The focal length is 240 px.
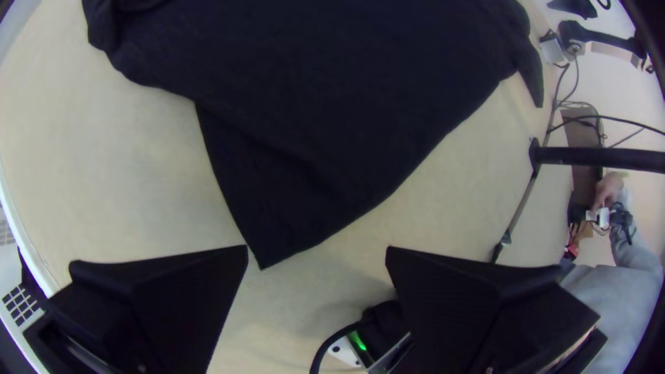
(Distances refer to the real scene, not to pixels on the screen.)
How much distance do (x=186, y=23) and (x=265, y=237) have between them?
0.191 meters

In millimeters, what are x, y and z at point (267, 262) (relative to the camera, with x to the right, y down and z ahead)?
(-37, 55, 175)

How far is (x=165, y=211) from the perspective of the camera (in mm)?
156

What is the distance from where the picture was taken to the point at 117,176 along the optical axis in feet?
0.472

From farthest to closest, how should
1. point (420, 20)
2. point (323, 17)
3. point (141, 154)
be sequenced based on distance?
point (420, 20) → point (323, 17) → point (141, 154)

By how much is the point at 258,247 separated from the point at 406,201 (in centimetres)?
13.1

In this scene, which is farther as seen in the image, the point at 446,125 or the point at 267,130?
the point at 446,125

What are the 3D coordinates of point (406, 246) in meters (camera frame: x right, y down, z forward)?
(0.084, 0.050, 0.206)

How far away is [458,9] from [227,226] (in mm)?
376

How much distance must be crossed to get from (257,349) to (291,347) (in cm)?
3.2

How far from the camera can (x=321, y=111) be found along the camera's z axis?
176 mm

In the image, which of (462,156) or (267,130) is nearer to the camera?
(267,130)

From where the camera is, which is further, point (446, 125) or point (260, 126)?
point (446, 125)

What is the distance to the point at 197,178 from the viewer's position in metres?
0.161

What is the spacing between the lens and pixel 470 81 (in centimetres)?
21.3

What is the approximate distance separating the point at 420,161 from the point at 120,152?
10.13 inches

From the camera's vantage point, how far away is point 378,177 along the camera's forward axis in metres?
0.191

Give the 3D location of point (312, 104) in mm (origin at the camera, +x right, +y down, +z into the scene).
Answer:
(-2, -67, 174)

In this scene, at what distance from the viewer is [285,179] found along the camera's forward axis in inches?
6.85

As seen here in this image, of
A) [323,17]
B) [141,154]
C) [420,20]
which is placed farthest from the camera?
[420,20]

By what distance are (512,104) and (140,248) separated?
471 mm

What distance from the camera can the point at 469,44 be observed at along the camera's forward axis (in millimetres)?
212

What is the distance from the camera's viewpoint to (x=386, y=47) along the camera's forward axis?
185mm
